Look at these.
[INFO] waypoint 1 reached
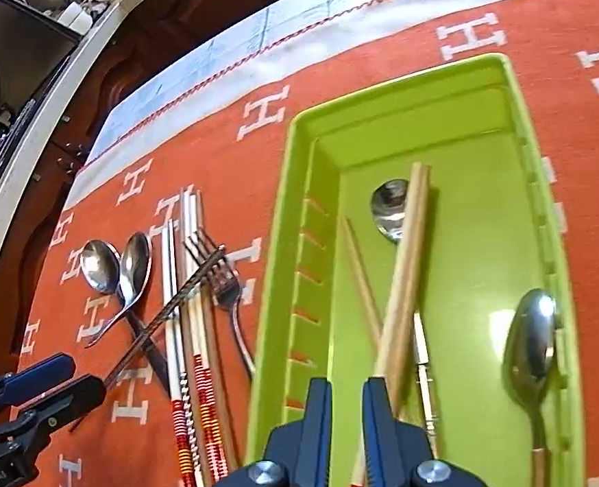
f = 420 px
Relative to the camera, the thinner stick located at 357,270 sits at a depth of 20.6 centimetres.
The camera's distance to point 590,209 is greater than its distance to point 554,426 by 3.2 centimetres.
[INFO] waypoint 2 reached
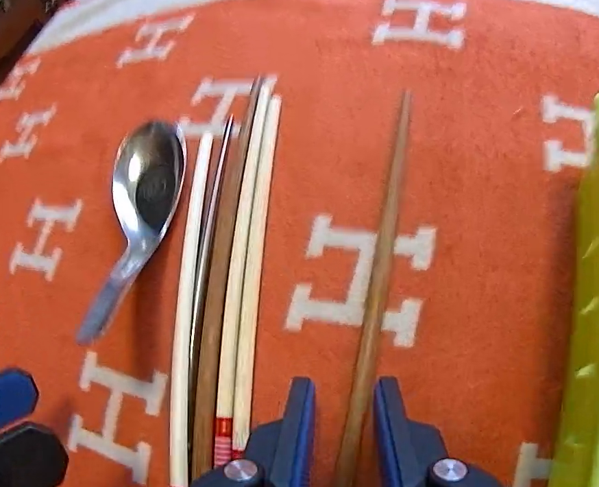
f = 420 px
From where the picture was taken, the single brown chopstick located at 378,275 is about 14.4 centimetres away.
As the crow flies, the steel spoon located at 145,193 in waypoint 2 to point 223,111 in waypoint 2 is 5.5 centimetres.
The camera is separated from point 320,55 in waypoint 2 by 20.1 centimetres.
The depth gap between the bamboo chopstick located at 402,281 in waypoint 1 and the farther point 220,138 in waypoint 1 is 18.0 centimetres.
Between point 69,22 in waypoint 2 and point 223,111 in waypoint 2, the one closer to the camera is point 223,111 in waypoint 2.
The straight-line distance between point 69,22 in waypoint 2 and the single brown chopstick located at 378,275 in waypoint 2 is 39.0 centimetres.
